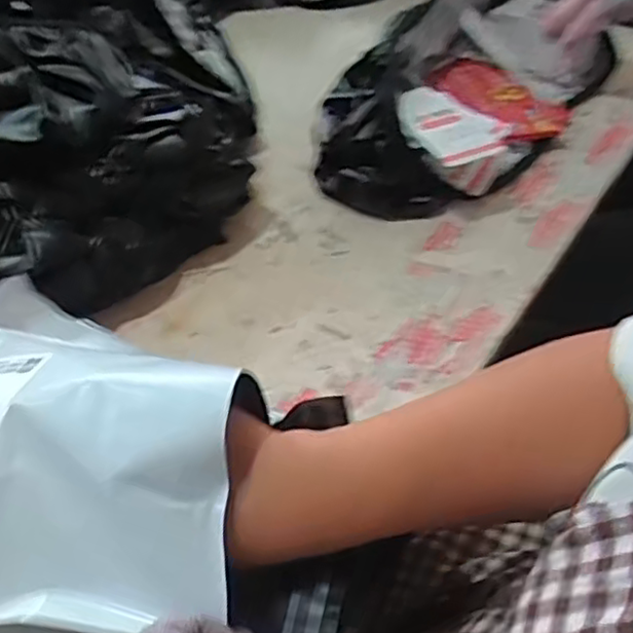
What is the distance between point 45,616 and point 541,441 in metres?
0.262

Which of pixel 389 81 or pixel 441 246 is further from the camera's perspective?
pixel 389 81

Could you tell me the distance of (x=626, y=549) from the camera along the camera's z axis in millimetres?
283

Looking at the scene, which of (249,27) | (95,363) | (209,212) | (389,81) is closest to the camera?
(95,363)

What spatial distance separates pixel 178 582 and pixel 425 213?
1.442 feet

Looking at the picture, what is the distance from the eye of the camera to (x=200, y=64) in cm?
72.1

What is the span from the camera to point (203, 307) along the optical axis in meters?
0.567

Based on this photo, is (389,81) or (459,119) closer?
(459,119)

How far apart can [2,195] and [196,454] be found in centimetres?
32.1

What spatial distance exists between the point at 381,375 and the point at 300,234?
0.181m

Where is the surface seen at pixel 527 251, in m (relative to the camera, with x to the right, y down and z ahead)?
(0.180, -0.053, 0.624)

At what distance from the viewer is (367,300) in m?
0.582

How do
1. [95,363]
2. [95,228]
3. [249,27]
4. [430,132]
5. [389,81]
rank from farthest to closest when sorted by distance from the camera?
[249,27] > [389,81] > [430,132] > [95,228] > [95,363]

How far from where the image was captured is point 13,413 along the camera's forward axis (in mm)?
355

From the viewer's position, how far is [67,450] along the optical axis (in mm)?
340

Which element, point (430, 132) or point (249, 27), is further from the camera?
point (249, 27)

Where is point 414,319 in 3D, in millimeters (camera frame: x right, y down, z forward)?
(77, 4, 566)

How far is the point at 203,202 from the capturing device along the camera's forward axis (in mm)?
584

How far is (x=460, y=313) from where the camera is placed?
56.9 centimetres

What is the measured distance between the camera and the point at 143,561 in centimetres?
31.4

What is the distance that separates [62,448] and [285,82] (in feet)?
2.259

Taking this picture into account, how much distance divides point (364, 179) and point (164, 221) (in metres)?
0.191

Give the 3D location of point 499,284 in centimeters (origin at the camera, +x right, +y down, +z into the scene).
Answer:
(15.0, -2.4, 59.6)
